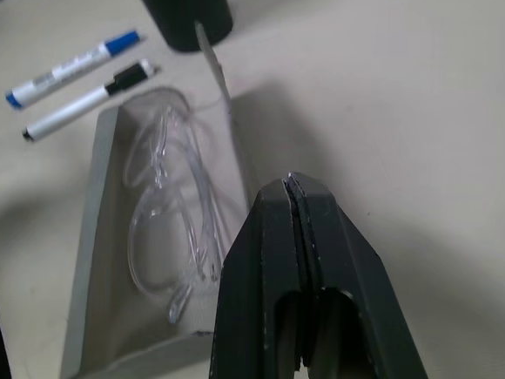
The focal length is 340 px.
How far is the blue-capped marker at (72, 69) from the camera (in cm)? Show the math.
Real size ~ 12.9 cm
Edge pixels: (9, 103), (138, 36)
Apparent size = sqrt((138 - 9)**2 + (103 - 36)**2) = 145 px
Depth = focal length * real size / apparent size = 340 * 12.9 / 145 = 30.2 cm
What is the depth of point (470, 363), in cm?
10.6
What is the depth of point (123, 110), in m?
0.198
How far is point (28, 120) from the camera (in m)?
0.292
